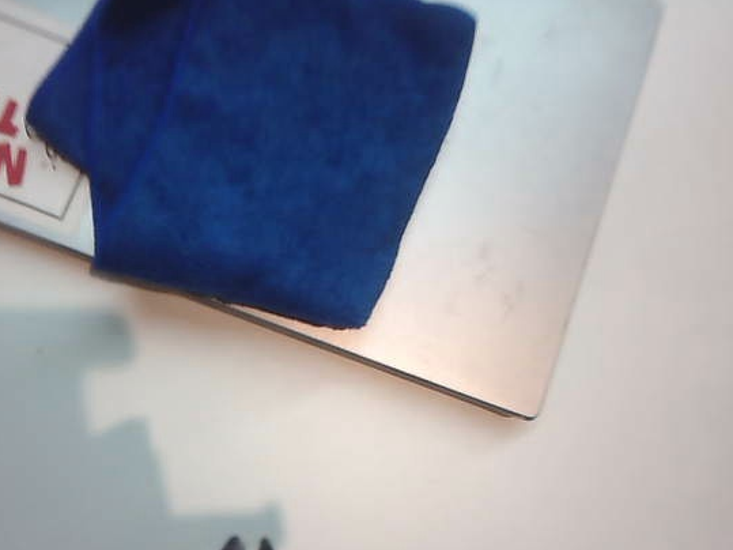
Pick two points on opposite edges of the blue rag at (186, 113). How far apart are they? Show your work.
True span: about 16.6 cm
Endpoints: (45, 79), (427, 172)
Span in the image = sqrt((427 - 45)^2 + (172 - 79)^2) = 393 px
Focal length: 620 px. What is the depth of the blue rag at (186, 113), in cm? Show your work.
Depth = focal length * true span / span in the image = 620 * 16.6 / 393 = 26.2 cm
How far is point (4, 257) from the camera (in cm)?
29.0
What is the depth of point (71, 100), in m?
0.259
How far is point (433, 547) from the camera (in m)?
0.293
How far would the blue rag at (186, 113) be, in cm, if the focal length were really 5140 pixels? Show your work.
Depth = focal length * true span / span in the image = 5140 * 16.6 / 393 = 217.1 cm
